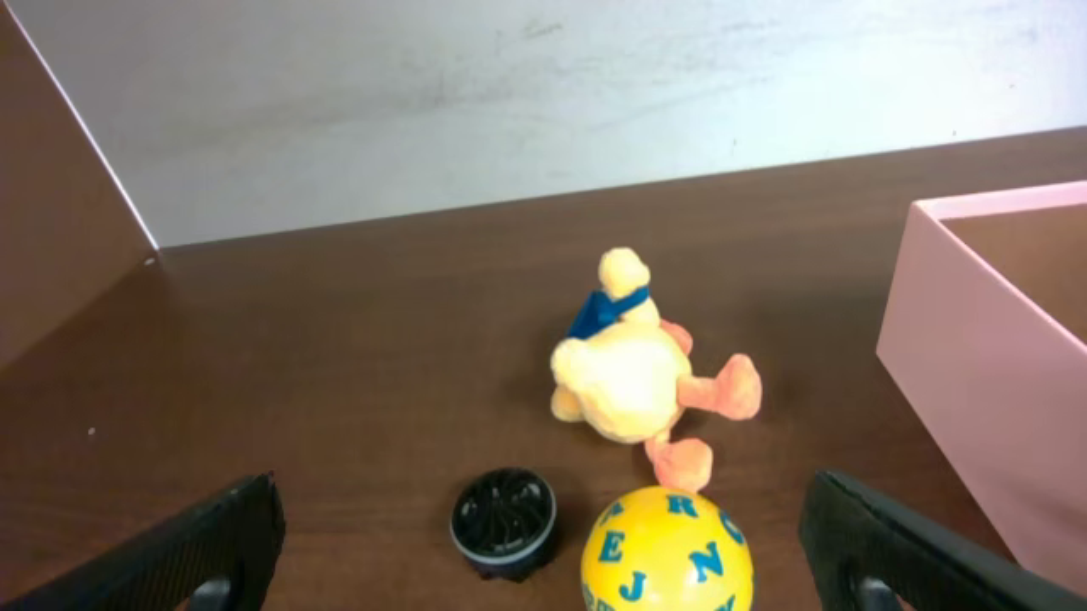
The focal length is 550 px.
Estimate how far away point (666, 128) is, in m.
0.577
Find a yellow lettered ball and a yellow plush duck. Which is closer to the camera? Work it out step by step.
Yellow lettered ball: pixel (666, 559), depth ≈ 20.6 cm
Yellow plush duck: pixel (620, 365), depth ≈ 28.9 cm
Depths: 20.6 < 28.9
Answer: yellow lettered ball
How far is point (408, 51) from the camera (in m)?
0.548
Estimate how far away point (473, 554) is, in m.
0.250
